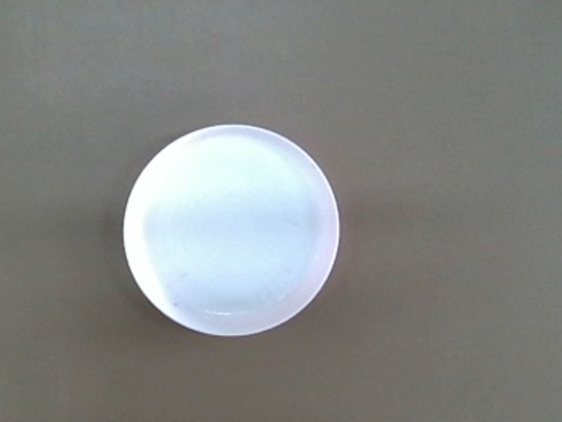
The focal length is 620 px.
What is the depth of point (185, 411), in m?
0.58
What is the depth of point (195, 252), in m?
0.55
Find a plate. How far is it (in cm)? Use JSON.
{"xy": [230, 212], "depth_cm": 54.5}
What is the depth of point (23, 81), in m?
0.53
